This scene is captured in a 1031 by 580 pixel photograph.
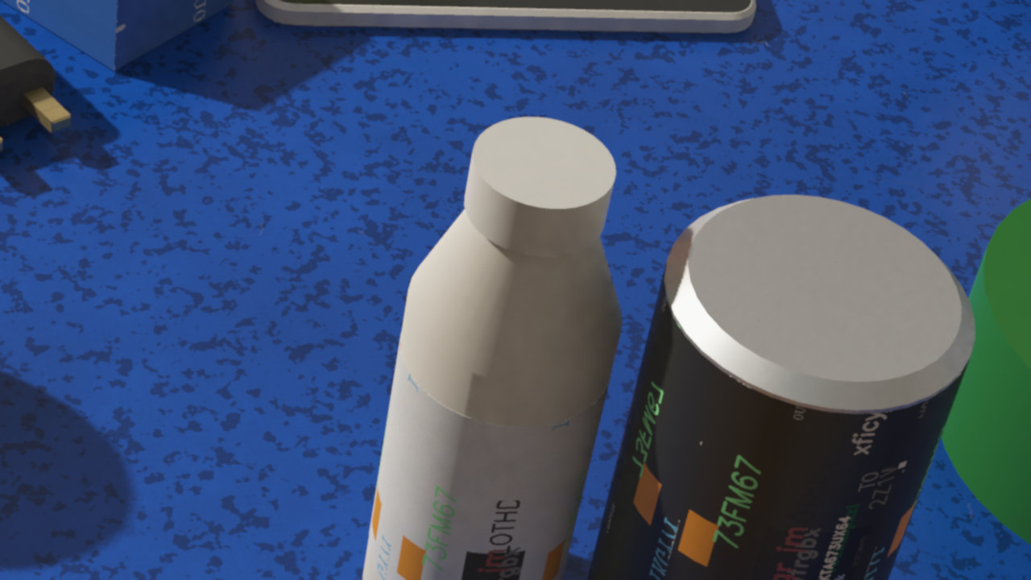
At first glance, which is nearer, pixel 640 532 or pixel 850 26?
pixel 640 532

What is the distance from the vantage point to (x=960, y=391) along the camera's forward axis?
65.2 centimetres

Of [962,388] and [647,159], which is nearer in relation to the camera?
[962,388]

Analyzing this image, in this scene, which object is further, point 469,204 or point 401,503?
point 401,503

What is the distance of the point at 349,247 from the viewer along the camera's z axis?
687 millimetres

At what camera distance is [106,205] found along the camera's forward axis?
2.248 ft

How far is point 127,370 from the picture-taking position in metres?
0.638

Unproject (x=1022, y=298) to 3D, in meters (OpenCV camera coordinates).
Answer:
(0.131, 0.002, 0.637)

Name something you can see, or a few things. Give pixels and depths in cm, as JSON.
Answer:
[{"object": "bottle", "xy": [502, 367], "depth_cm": 51.9}]

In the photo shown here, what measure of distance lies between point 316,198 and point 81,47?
92 millimetres

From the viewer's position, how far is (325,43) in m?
0.756

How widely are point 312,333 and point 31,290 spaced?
0.247ft

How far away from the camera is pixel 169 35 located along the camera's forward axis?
74.4cm

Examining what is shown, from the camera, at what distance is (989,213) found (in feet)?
2.433

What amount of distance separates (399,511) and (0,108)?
0.676 feet

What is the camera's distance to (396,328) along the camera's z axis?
0.665m

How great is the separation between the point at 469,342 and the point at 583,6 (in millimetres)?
278

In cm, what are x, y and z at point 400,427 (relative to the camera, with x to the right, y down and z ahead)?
(-2.5, 3.0, 54.8)
